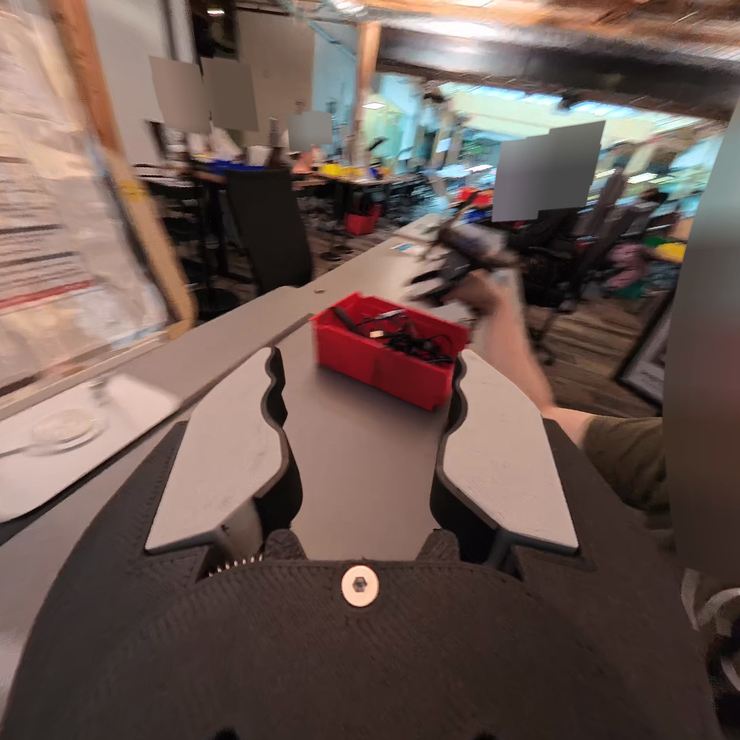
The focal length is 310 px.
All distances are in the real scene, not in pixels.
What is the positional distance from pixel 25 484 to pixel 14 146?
0.353 meters

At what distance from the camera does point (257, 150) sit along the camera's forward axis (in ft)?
6.828

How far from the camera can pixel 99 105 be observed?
6.878 ft

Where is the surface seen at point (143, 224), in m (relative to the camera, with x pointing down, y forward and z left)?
(-0.186, 0.395, 0.288)

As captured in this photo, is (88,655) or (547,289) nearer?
(88,655)

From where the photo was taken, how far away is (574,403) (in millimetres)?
2000

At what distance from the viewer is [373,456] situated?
1.594 ft

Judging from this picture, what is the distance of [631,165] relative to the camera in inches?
192.67

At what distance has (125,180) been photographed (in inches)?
14.68

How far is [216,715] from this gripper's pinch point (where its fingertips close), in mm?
119

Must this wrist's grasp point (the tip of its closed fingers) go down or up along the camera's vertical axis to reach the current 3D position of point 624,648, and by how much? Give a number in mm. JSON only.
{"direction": "down", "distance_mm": 51}

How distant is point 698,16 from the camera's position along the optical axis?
358.2cm

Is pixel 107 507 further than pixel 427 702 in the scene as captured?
Yes

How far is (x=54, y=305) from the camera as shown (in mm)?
318

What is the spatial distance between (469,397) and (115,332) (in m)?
0.430

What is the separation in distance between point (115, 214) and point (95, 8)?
543.7 cm

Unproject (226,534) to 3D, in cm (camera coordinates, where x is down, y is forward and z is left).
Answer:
(3.3, 6.2, 2.8)

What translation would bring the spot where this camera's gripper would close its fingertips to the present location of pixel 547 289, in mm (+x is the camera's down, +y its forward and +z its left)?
(-526, 1913, -1176)

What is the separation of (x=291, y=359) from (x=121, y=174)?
1.248ft

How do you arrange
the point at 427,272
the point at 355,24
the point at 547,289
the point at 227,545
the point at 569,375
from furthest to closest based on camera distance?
the point at 355,24 > the point at 569,375 > the point at 547,289 > the point at 427,272 > the point at 227,545

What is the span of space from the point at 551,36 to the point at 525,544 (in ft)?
20.946

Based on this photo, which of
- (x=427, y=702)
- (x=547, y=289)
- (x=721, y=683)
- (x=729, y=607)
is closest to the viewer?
(x=427, y=702)

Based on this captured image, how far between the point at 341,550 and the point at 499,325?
44.5 centimetres

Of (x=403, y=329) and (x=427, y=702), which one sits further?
(x=403, y=329)

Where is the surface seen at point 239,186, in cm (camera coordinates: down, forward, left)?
(-54.6, 92.5, 39.0)

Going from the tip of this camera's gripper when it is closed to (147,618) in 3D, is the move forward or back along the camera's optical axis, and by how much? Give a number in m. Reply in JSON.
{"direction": "back", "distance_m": 0.094}

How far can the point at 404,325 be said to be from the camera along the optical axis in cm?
69.2
